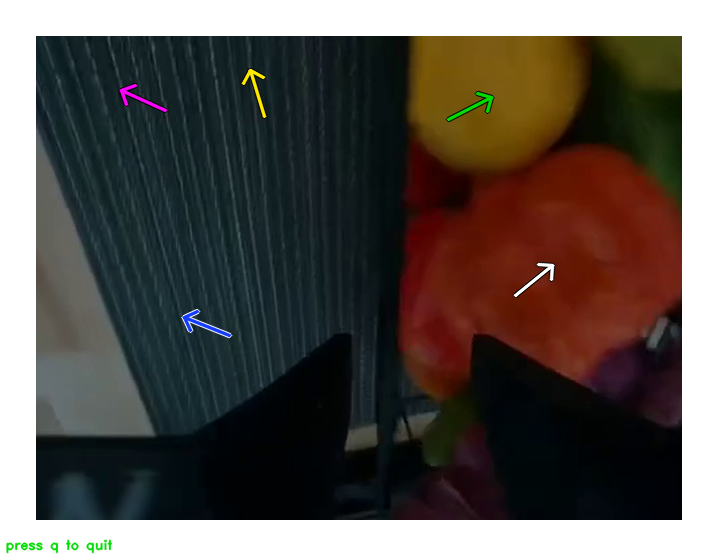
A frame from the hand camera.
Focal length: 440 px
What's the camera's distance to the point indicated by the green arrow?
128 millimetres.
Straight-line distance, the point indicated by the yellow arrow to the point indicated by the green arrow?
103 millimetres.
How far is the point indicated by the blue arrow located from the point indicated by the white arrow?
186 millimetres.
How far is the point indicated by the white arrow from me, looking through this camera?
131 millimetres.
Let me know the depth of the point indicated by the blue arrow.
236 millimetres.
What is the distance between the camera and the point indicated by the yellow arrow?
180 millimetres.
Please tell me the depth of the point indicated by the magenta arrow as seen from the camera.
175 millimetres.
